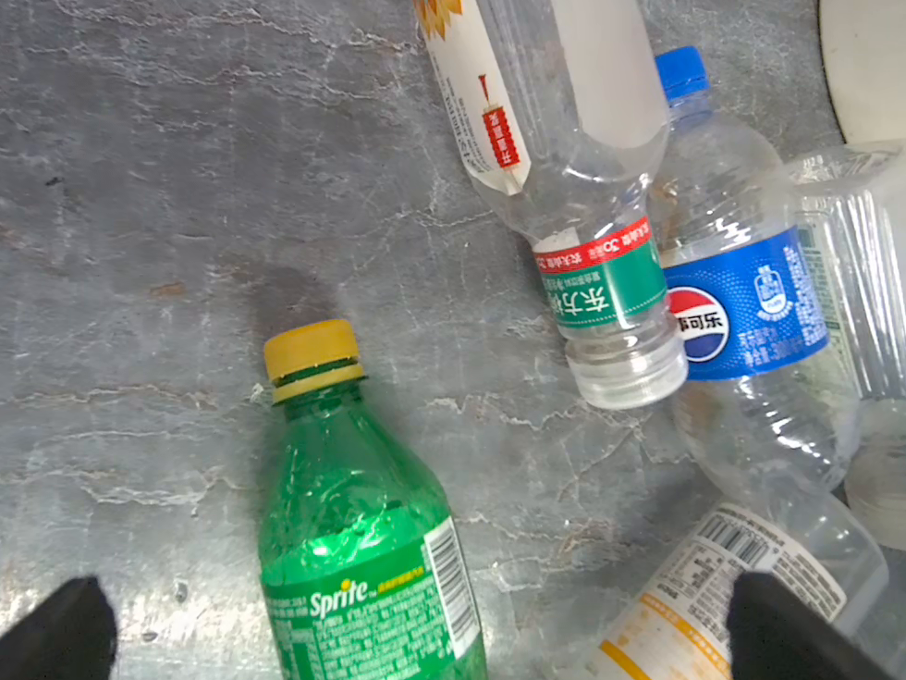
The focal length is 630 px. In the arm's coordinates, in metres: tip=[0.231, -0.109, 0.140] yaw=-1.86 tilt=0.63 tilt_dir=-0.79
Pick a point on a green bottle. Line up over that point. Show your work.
Green bottle: pixel (361, 553)
Going straight down, the gripper lands at: (286, 470)
Gap right in the picture ≈ 0.017 m
Gap up in the picture ≈ -0.017 m
Picture right, in the arm's axes = (cos(yaw), sin(yaw)) = (cos(-1.86), sin(-1.86)) = (-0.285, -0.958)
Picture up, in the arm's axes = (-sin(yaw), cos(yaw)) = (0.958, -0.285)
Move = gap right × picture right + gap up × picture up = 0.017 × (-0.285, -0.958) + (-0.017) × (0.958, -0.285) = (-0.021, -0.011) m
Goal = tip + move = (0.231, -0.109) + (-0.021, -0.011) = (0.210, -0.120) m
Distance to move = √((-0.021)² + (-0.011)²) = 0.024 m
Lined up to begin with (within 0.02 m)? 0.024 ≥ 0.02, so no
